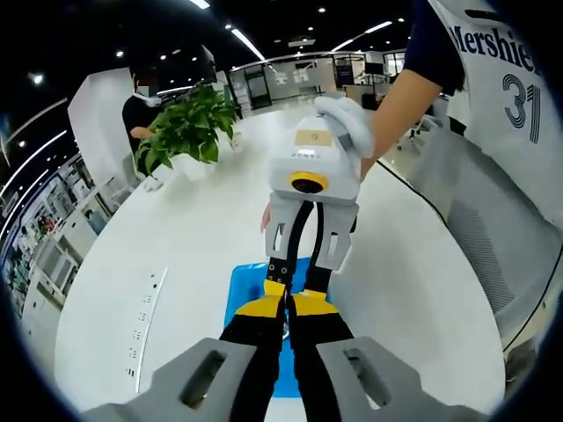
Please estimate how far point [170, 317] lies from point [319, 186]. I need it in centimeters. 31.1 centimeters
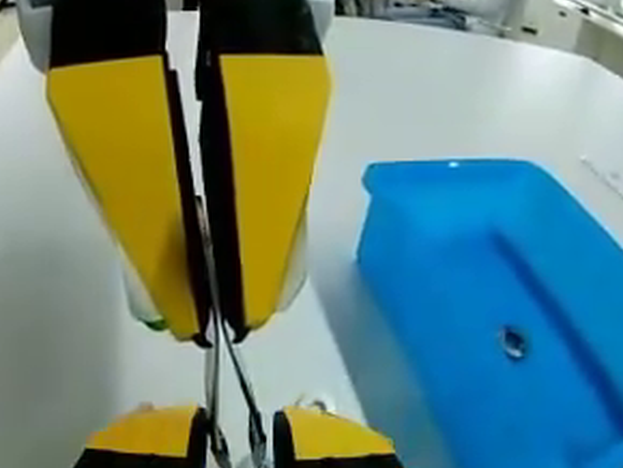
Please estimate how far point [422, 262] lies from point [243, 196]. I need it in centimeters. 11.7 centimeters
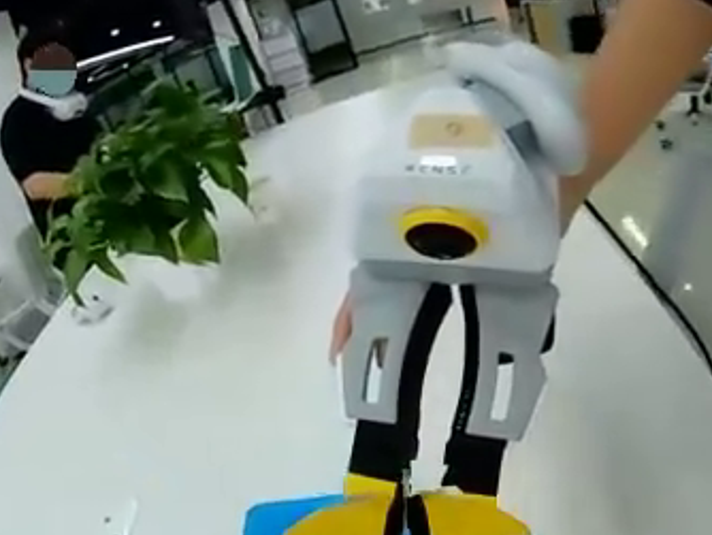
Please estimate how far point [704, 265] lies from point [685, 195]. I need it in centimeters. 7.2 centimeters
